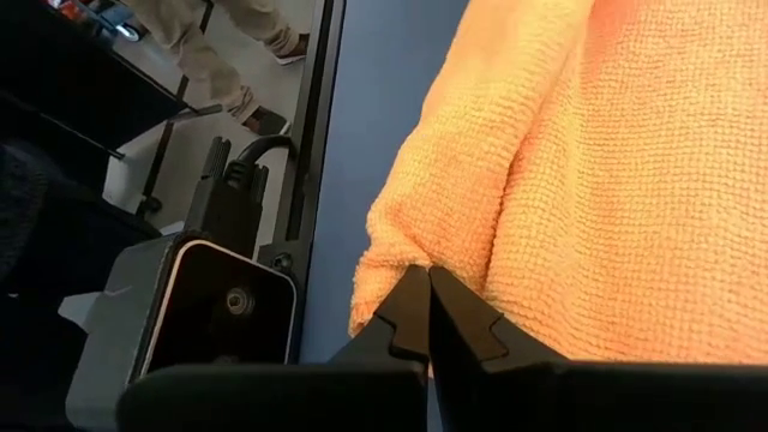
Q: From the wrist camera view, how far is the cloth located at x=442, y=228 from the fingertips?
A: Close to 1.7 cm.
